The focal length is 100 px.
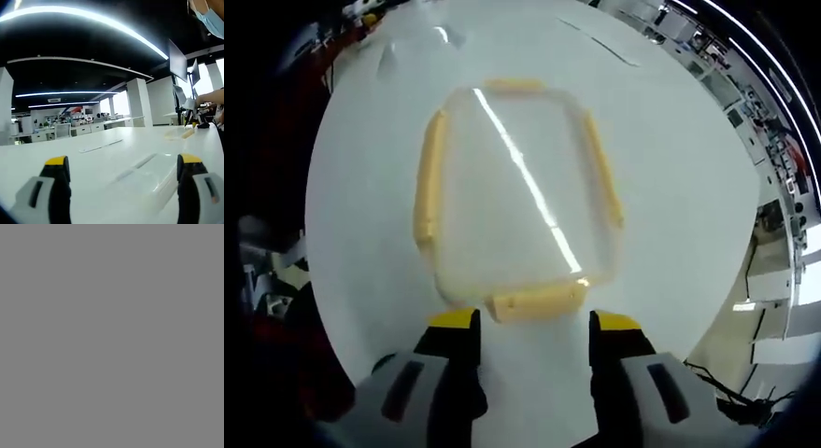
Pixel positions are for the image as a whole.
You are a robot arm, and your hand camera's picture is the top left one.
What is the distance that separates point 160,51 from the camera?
89.80 inches

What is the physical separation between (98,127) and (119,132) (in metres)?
1.883

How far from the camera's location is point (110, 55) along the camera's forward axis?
295.3cm

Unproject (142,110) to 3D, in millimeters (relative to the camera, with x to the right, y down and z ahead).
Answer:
(1444, -78, 4506)

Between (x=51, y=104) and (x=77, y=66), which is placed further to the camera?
(x=51, y=104)

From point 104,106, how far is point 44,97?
4.188 m

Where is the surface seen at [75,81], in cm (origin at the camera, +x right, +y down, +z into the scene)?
(-171.1, -143.0, 422.2)

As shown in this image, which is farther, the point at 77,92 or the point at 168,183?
the point at 77,92

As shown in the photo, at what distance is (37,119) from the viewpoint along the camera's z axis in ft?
19.227

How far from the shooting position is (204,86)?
9.024 feet

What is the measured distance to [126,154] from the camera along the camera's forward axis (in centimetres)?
40.1

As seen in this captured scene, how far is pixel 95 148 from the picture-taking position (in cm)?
55.2

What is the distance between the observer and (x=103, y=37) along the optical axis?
6.710 ft

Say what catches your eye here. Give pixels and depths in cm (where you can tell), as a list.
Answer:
- flat strip [101,146]: 57.4 cm
- clear storage box [150,175]
- yellow latch [185,133]: 43.7 cm
- stand [182,70]: 84.7 cm

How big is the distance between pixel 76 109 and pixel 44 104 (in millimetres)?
2511

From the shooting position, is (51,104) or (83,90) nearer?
(83,90)

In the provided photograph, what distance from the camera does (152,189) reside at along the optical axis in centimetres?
15.3

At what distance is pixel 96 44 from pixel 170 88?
434.7 centimetres
